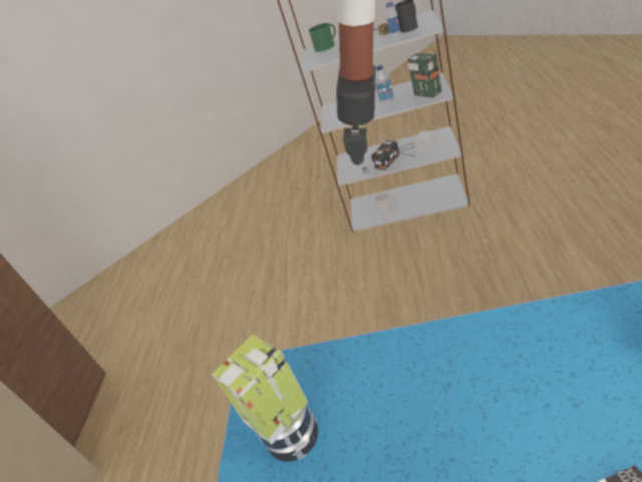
Guess how far the box at 261,388 is from the lens. [metres] Number only.
0.66

Tell me how far into the scene pixel 630,151 sits, measured from the camera. [metres] Number only.
2.32

Now determine: pixel 375,273 or pixel 252,346, which is farther from the camera?
pixel 375,273

